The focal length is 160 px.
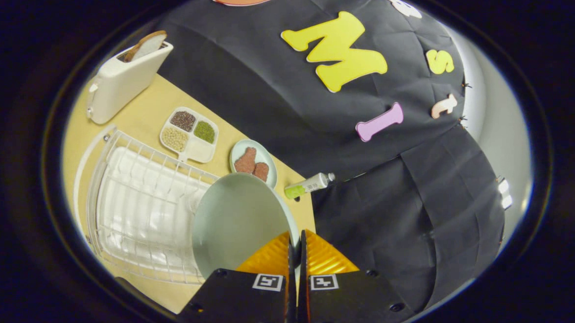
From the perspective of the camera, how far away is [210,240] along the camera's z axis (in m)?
0.19

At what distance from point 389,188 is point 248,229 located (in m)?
0.97

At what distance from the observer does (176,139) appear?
33.0cm

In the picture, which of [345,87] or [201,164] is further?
[345,87]

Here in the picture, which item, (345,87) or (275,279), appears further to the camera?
(345,87)

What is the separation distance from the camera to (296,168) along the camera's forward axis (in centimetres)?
91.2

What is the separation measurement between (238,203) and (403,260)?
1010mm

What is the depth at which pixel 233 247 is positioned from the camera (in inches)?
6.80

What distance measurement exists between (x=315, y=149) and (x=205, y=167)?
0.56m

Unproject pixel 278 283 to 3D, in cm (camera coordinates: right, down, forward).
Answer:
(-0.6, 6.8, 5.4)

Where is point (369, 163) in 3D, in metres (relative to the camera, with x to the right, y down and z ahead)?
(0.545, 0.011, 0.955)

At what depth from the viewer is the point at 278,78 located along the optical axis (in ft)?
1.59

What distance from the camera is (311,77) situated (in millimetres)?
494

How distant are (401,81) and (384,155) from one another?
22.67 inches

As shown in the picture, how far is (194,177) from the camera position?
0.34 metres

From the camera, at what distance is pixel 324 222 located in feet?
3.22

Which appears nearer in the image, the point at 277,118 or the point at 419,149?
the point at 277,118

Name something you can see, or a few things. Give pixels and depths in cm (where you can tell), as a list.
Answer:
- tan tabletop (142, 114)
- plate (235, 219): 19.0 cm
- pale wall (495, 126)
- tube (308, 185): 55.8 cm
